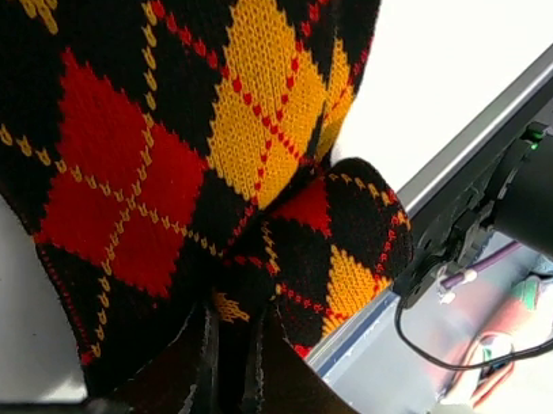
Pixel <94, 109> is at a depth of nine centimetres.
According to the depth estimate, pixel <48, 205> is nine centimetres from the camera.
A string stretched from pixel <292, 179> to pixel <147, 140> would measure five centimetres.
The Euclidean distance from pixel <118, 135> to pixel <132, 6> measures two centimetres.
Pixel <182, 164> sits ten centimetres from the camera.
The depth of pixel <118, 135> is nine centimetres.
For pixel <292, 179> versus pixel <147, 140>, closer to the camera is pixel <147, 140>.
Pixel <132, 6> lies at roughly eight centimetres from the camera.
